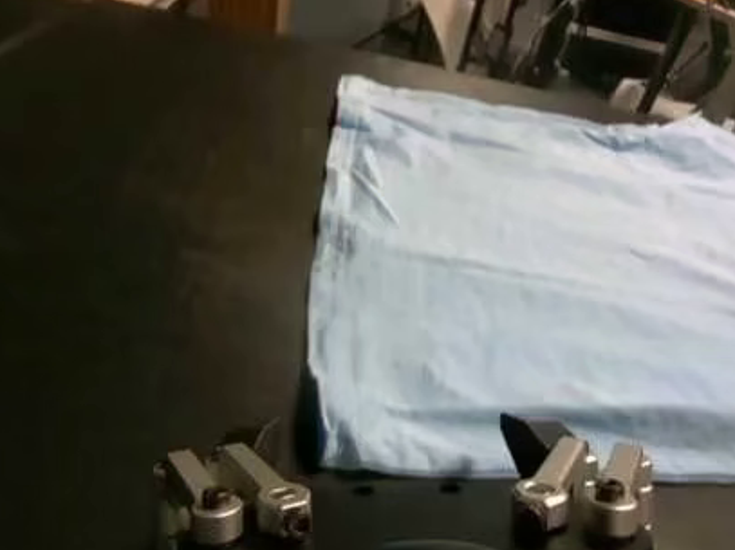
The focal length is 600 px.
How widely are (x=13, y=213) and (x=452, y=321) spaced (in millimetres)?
231

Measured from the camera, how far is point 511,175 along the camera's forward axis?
0.460m

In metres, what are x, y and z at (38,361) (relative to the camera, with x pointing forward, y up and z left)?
(0.233, -0.034, 0.130)

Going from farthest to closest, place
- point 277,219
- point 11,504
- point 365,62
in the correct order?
point 365,62 > point 277,219 > point 11,504

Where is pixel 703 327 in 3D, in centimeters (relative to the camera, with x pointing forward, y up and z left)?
(34.2, -3.0, -19.5)

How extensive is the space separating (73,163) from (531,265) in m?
0.281

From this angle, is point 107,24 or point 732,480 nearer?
point 732,480

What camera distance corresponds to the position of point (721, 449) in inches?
10.51

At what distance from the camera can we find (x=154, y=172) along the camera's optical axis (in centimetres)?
36.4

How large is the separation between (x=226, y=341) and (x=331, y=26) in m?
3.581

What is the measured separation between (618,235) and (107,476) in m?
0.356

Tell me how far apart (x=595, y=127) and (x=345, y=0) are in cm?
387.7

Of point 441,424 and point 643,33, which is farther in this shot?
point 643,33

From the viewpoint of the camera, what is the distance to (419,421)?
0.245 m

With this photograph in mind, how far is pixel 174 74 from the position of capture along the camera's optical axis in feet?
1.613

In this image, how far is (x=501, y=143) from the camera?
506 mm

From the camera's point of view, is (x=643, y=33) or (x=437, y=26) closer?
(x=437, y=26)

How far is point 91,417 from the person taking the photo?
0.217 meters

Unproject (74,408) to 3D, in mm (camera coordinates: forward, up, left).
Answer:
(219, -50, 109)

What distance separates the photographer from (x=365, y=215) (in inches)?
14.54

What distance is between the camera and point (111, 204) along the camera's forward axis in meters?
0.329

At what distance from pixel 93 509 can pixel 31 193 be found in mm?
201

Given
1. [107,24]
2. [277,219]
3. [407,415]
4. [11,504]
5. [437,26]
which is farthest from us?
[437,26]
